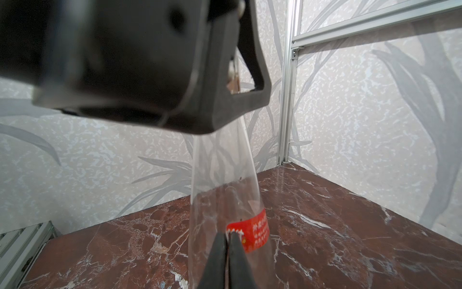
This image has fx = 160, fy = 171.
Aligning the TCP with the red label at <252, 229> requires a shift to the right.
